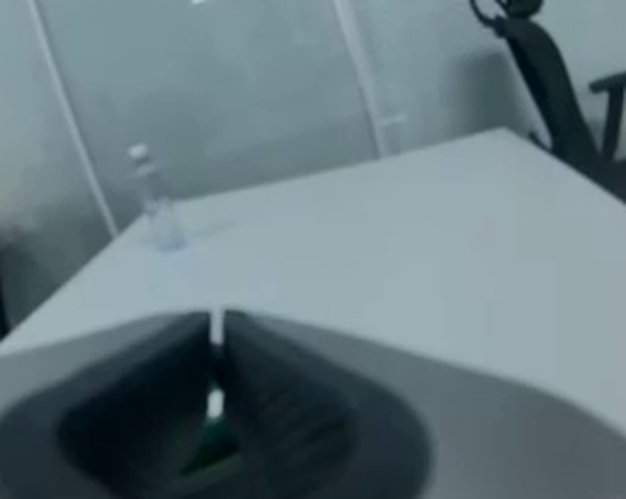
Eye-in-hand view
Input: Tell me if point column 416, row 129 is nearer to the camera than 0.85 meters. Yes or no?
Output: no
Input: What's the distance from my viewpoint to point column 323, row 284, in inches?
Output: 21.4
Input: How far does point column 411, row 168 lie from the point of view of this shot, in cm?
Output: 80.6
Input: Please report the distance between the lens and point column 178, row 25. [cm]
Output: 95.7
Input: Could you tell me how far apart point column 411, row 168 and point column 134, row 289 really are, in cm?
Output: 62.0
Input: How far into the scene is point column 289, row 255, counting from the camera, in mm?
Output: 630
